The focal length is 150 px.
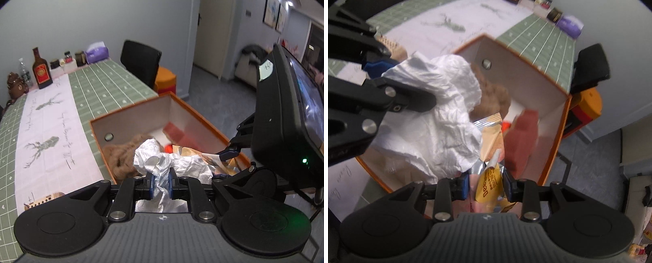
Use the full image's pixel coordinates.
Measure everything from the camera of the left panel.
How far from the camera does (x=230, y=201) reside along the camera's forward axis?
0.07 m

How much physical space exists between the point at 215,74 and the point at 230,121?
118.3cm

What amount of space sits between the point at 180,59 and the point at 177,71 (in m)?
0.14

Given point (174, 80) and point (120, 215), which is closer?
point (120, 215)

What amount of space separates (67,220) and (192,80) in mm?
2381

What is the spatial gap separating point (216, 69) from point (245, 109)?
3.085ft

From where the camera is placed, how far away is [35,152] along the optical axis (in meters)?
0.36

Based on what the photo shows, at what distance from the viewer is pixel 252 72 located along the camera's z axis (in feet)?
6.39

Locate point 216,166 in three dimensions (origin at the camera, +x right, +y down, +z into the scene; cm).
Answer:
(8.1, 4.7, 21.6)

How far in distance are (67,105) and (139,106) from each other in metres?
0.38

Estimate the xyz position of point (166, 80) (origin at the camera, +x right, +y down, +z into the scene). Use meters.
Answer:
(0.031, -0.384, 1.023)

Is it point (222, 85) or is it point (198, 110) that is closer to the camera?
point (198, 110)

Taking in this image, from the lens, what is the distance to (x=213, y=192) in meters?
0.09

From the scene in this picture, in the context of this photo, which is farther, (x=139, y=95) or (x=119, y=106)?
(x=139, y=95)

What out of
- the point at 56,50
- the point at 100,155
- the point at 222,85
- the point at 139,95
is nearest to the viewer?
the point at 100,155

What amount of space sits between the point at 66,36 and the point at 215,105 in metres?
1.74

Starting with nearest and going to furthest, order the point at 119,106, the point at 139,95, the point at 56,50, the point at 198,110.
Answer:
the point at 119,106 < the point at 139,95 < the point at 56,50 < the point at 198,110

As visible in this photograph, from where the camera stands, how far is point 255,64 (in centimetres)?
184.8

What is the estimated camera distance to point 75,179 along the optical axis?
317 millimetres

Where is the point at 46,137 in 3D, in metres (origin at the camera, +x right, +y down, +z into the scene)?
(-0.394, 0.010, 0.399)

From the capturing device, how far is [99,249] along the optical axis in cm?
3.8

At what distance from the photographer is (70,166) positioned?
13.38 inches

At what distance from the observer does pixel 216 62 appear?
2224 mm
